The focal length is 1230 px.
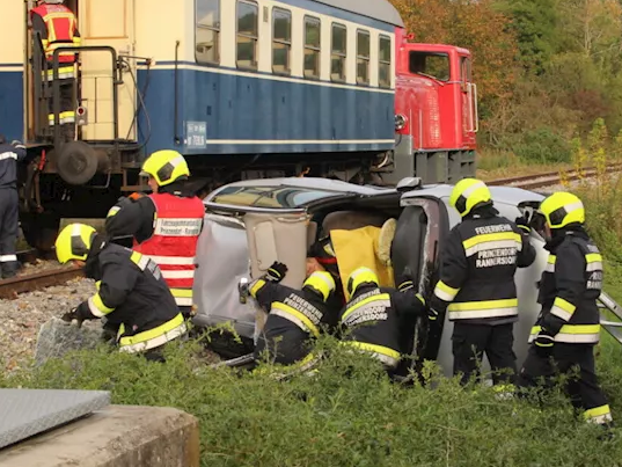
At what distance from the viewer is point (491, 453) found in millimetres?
4766

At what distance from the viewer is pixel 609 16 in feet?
238

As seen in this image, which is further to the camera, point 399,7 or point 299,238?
point 399,7

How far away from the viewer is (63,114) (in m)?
13.1

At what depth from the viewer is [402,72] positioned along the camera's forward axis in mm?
21648

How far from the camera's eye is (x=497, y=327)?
749 cm

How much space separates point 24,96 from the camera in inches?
535

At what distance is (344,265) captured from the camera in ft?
27.4

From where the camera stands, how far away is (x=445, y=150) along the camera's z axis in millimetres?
23286

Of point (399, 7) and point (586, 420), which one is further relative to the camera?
point (399, 7)

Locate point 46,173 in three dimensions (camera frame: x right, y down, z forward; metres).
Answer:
(-2.95, -0.67, 13.77)

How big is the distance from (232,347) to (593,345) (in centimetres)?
237

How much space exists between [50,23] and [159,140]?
5.50 ft

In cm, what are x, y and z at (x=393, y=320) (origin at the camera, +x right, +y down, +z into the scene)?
(48, 50, 719)

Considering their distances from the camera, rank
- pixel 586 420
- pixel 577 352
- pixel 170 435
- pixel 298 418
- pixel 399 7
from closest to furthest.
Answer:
pixel 170 435, pixel 298 418, pixel 586 420, pixel 577 352, pixel 399 7

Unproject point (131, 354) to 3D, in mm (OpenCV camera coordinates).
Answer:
(-757, 507, 5217)

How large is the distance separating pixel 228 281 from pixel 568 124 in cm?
3817

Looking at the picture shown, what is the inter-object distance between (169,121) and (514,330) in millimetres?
6128

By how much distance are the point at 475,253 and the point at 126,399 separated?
10.3 ft

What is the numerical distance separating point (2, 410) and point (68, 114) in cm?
998

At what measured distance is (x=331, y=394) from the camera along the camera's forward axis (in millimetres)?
5421

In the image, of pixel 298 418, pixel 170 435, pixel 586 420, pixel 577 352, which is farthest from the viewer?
pixel 577 352

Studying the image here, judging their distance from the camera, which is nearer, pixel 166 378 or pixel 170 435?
pixel 170 435
